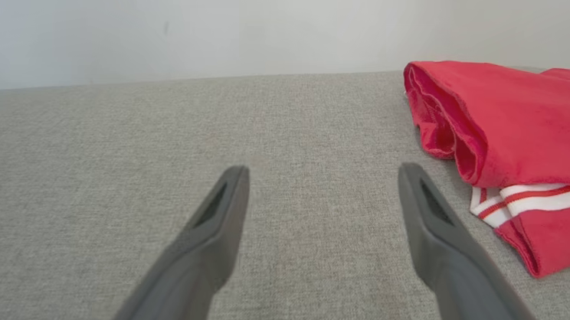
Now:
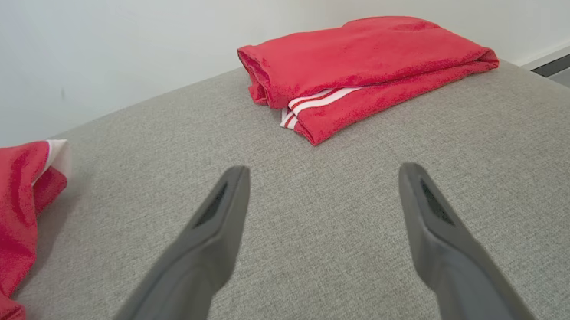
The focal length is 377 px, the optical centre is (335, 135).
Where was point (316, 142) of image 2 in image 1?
[540, 273]
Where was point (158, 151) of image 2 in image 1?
[283, 180]
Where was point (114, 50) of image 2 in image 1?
[237, 1]
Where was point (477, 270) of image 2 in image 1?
on the gripper
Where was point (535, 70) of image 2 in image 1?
out of view
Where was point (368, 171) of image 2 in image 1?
out of view
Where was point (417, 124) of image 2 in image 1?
out of view
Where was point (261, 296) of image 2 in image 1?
out of view
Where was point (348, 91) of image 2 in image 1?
out of view
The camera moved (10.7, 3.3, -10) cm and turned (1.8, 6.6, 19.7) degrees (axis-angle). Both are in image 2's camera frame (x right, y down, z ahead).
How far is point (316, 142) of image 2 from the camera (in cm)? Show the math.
Same point in image 1: (540, 273)
Lens distortion: small
Corrected for the turn = (540, 273) rotated by (-1.8, -6.6, -19.7) degrees = (523, 211)
Parallax in x = 523 - 316 = 207 px
Pixels from centre = 523 - 335 = 188 px
Depth = (focal length * move right - pixels from centre * move ahead) / parallax = (377 * 10.7 - 188 * (-10)) / 207 = (4033.9 - (-1880)) / 207 = 5913.9 / 207 = 28.6 cm
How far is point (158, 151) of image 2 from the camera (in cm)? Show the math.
Same point in image 1: (283, 180)
Lens distortion: small
Corrected for the turn = (283, 180) rotated by (-1.8, -6.6, -19.7) degrees = (259, 216)
Parallax in x = 259 - 158 = 101 px
Pixels from centre = 259 - 335 = -76 px
Depth = (focal length * move right - pixels from centre * move ahead) / parallax = (377 * 10.7 - (-76) * (-10)) / 101 = (4033.9 - 760) / 101 = 3273.9 / 101 = 32.4 cm
